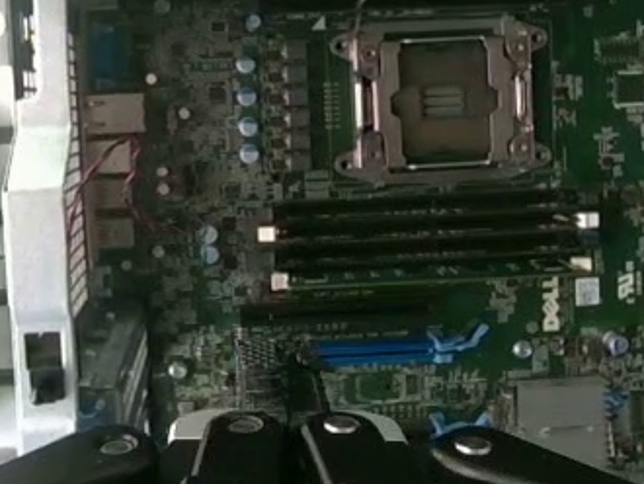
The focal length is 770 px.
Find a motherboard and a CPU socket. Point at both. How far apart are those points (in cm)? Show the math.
Motherboard: at (408, 155), depth ≈ 35.9 cm
CPU socket: at (443, 86), depth ≈ 35.9 cm
Difference in the image plane ≈ 3.6 cm
Depth difference = 35.9 − 35.9 = 0.0 cm
Straight-line distance = √(difference in the image plane² + depth difference²) = √(3.6² + 0.0²) = 3.6 cm
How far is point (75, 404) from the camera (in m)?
0.211
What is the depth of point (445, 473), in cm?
9.8
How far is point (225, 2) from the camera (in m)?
0.356
